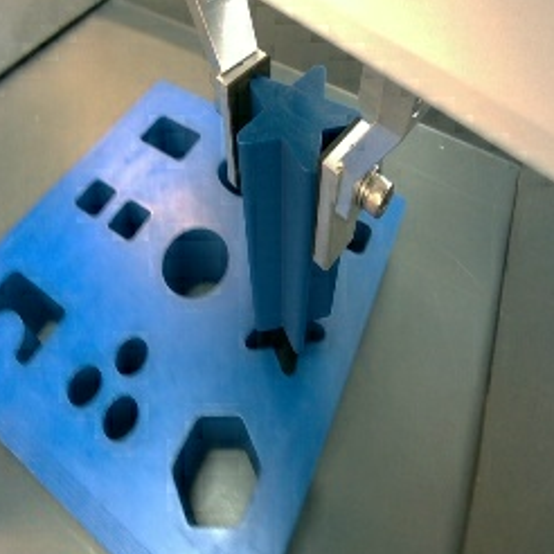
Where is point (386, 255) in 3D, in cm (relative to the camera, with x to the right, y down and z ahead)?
(7.0, -1.0, 22.7)

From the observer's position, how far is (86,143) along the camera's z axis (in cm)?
34.9

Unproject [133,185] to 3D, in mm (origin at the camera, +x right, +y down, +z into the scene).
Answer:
(-102, -49, 248)

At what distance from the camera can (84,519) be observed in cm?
15.5

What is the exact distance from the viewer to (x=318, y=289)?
16.2 cm

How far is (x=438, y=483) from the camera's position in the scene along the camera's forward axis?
8.40 inches

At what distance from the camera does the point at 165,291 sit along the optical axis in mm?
210

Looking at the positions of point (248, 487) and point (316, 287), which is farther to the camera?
point (248, 487)

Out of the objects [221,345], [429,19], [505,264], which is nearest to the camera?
[429,19]

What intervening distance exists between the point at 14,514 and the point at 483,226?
37.4 cm

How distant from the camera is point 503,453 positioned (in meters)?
0.205

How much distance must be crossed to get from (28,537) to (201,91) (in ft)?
1.110

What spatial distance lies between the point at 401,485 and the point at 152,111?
10.88 inches

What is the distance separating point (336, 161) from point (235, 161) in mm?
52

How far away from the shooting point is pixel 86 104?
37.7cm

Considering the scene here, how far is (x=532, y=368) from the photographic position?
0.713ft

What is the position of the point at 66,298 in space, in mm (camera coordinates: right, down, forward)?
(-126, 10, 206)

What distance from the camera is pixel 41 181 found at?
0.323 meters

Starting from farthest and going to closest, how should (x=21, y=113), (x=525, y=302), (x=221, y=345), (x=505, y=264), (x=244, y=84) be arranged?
(x=21, y=113)
(x=505, y=264)
(x=525, y=302)
(x=221, y=345)
(x=244, y=84)

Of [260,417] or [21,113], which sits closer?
[260,417]

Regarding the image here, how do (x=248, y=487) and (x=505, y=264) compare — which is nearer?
(x=248, y=487)

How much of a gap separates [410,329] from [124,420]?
197 mm

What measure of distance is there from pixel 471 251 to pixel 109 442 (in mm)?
284
